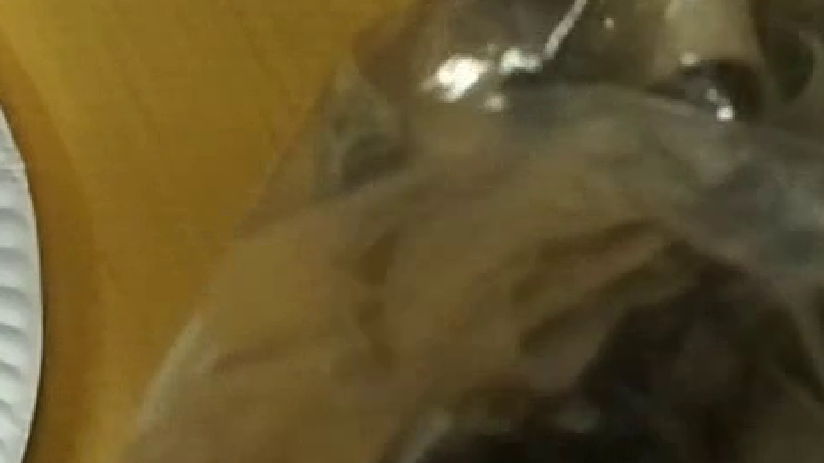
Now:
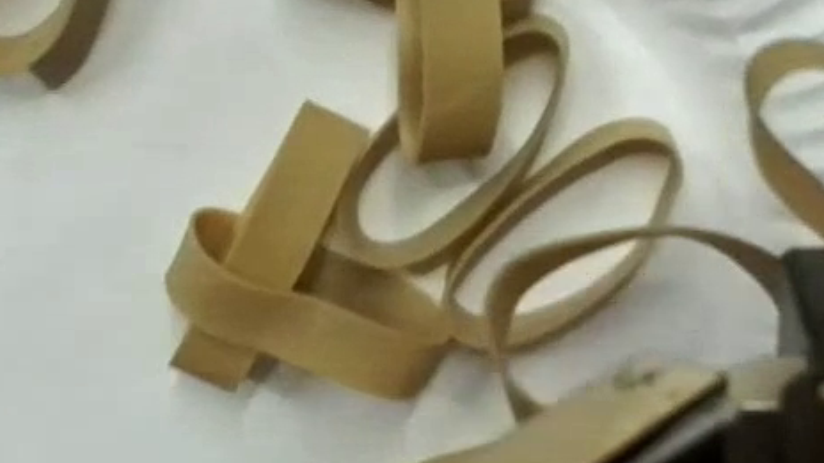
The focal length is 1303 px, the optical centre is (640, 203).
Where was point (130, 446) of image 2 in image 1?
out of view
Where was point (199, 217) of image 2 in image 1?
out of view
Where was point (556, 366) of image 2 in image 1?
out of view
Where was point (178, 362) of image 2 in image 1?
out of view
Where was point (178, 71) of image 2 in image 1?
out of view
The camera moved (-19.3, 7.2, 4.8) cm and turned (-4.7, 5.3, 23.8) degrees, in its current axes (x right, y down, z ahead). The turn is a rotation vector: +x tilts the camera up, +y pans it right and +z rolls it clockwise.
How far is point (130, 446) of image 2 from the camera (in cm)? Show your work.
In image 1: out of view, so can't triangulate
Estimated depth ≈ 25.2 cm
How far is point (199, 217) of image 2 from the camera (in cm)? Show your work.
In image 1: out of view, so can't triangulate
Estimated depth ≈ 23.4 cm
